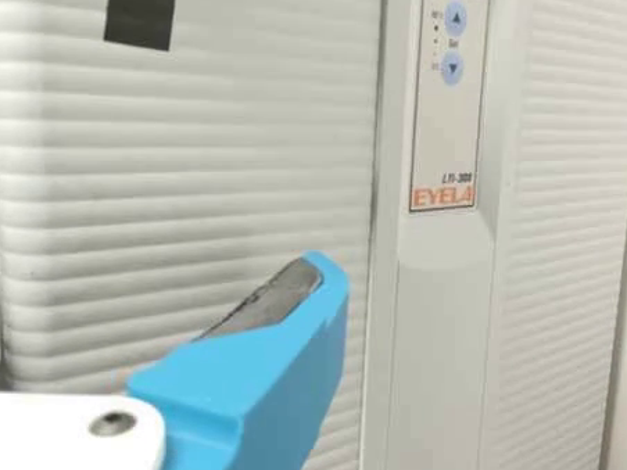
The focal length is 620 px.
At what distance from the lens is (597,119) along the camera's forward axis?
0.285m

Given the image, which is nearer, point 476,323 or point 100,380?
point 100,380

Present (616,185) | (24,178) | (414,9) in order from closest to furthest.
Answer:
(24,178)
(414,9)
(616,185)

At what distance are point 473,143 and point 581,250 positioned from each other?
96mm

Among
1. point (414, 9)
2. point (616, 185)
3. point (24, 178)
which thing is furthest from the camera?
point (616, 185)

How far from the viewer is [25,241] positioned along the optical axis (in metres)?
0.157

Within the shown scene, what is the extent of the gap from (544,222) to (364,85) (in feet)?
0.376

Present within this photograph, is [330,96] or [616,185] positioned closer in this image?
[330,96]

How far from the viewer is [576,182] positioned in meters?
0.283

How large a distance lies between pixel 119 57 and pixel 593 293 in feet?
0.822

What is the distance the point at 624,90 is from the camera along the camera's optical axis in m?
0.297

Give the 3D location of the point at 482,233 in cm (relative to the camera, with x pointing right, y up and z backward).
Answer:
(6.7, 0.1, -24.9)

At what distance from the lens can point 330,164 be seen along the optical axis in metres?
0.205

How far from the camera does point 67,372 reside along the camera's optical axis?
166 millimetres

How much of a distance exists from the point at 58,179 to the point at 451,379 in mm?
168

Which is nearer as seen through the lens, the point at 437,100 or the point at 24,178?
the point at 24,178

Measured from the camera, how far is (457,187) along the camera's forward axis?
0.783 feet

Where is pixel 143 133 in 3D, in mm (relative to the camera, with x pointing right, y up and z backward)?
(-46, 27, -168)

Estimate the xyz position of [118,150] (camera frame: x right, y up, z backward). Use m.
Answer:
(-0.052, 0.022, -0.165)

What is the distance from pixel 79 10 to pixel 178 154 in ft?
0.146

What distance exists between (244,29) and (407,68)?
0.064 metres

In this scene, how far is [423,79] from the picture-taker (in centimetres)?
22.2

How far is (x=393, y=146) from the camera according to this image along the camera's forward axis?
0.215m
